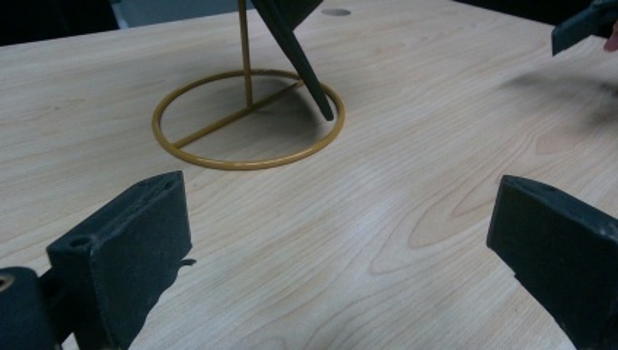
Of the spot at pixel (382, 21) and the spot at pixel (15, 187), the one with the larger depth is the spot at pixel (382, 21).
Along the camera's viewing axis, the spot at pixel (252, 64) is 35.3 centimetres out.
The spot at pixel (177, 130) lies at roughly 25.0 centimetres from the camera.
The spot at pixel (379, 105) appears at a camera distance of 28.8 centimetres.
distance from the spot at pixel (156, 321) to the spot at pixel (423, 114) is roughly 24.9 centimetres
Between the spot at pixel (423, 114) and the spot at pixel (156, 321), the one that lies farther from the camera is the spot at pixel (423, 114).
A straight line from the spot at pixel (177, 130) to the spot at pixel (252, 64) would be 14.2 centimetres long.
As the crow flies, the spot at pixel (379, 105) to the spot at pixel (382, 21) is 27.9 centimetres.
